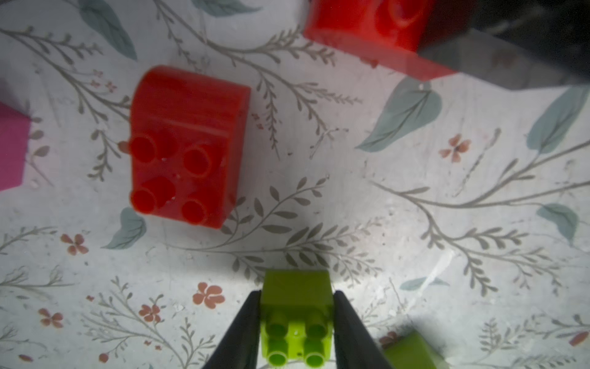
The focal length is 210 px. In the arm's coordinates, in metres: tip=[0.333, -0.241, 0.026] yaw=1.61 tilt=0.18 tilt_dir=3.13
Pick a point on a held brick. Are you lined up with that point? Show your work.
Held brick: pixel (297, 319)
Spot straight below the gripper: (294, 300)
Gap right in the picture ~ 0.001 m
Gap up in the picture ~ 0.002 m
Picture right, in the arm's axes = (cos(yaw), sin(yaw)) = (cos(1.61), sin(1.61)) = (-0.039, 0.999)
Picture up, in the arm's axes = (-sin(yaw), cos(yaw)) = (-0.999, -0.039)
Move = gap right * picture right + gap up * picture up = 0.001 * (-0.039, 0.999) + 0.002 * (-0.999, -0.039) = (-0.002, 0.001) m
Target = tip + move = (0.333, -0.241) + (-0.002, 0.001) = (0.331, -0.240) m
Distance to move = sqrt((-0.002)**2 + 0.001**2) = 0.002 m
Lined up (within 0.02 m)? 0.002 < 0.02, so yes
